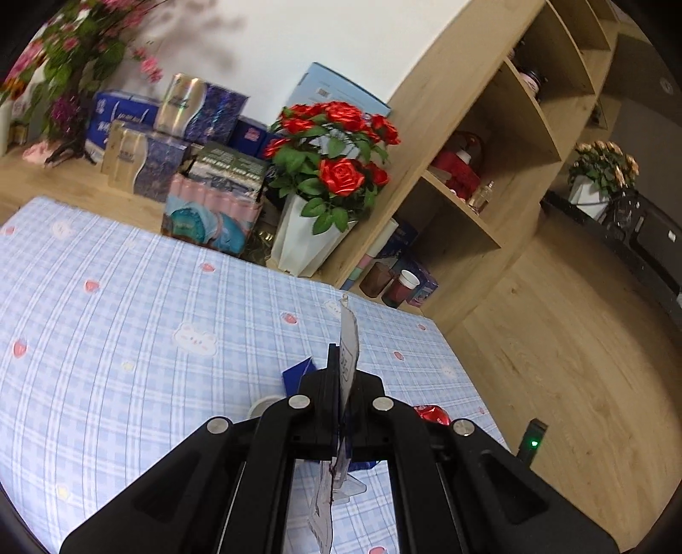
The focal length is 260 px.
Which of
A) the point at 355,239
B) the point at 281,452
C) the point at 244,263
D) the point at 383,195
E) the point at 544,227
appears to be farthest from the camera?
the point at 544,227

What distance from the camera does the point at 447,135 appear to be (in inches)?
17.70

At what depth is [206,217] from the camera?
460 mm

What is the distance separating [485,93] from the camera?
0.547m

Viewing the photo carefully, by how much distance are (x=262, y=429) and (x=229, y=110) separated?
66.9cm

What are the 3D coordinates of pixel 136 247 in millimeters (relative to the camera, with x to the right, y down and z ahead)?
(-365, -65, 367)

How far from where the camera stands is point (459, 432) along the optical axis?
6.1 centimetres

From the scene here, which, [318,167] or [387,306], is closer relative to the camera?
[318,167]

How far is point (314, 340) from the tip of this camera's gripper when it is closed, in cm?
34.7

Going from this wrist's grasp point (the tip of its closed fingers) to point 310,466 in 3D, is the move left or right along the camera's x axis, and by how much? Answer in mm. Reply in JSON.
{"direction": "left", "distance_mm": 35}

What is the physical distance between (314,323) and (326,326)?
0.091ft

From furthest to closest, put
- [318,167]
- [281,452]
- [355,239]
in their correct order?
[355,239] > [318,167] > [281,452]

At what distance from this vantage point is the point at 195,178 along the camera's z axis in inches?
19.54

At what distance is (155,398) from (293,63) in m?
0.851

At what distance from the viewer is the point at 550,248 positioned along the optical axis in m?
0.653

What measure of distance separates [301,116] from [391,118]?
1.099 feet

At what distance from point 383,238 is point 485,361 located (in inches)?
21.57

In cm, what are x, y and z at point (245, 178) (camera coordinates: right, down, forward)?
(-22.3, -25.0, 56.3)

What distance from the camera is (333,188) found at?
430 millimetres

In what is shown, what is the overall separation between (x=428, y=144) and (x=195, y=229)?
0.515 metres

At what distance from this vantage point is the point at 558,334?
0.568m

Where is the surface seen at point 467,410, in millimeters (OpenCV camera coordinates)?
(322, 318, 547)

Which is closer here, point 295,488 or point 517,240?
point 295,488

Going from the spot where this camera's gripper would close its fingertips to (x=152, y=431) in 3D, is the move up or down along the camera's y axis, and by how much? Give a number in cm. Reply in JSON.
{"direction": "down", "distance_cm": 12.5}

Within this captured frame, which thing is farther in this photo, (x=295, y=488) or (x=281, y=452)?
(x=295, y=488)

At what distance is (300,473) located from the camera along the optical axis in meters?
0.256

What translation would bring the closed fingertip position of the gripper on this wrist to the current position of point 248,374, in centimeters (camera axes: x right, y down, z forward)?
(-12.5, 9.2, 20.4)
